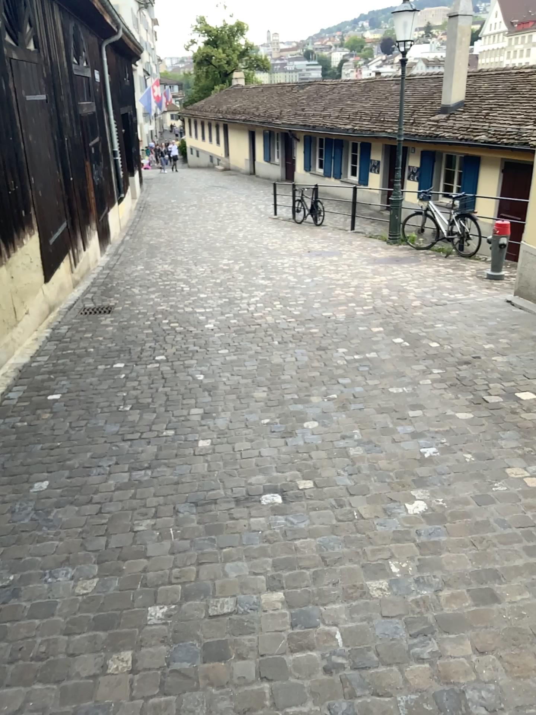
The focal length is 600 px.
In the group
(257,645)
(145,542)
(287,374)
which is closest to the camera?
(257,645)

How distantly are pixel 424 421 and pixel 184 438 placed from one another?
1424 mm

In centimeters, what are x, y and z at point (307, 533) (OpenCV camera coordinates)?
(17, 78, 253)

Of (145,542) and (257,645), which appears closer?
(257,645)

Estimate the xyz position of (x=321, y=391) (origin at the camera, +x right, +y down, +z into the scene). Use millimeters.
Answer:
(375, 286, 4141)

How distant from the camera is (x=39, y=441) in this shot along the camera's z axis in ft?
12.1

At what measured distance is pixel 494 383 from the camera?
4.04m

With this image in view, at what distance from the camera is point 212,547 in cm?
248

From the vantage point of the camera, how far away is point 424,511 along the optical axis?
2621mm

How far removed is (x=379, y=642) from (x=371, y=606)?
16 cm

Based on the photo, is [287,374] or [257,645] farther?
[287,374]

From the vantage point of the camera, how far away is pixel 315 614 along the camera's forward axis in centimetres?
207

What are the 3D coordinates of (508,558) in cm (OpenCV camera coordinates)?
(92, 80, 228)

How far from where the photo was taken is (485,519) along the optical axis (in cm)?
253

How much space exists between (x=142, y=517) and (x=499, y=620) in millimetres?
1548

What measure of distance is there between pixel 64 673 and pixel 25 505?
1184 millimetres

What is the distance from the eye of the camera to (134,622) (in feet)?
6.86

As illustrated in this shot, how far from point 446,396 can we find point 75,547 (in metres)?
2.45

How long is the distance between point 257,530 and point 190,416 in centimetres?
140

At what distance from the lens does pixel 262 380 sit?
4.40 m

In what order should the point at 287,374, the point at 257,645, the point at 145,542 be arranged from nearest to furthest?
the point at 257,645
the point at 145,542
the point at 287,374

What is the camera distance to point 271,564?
2.35m
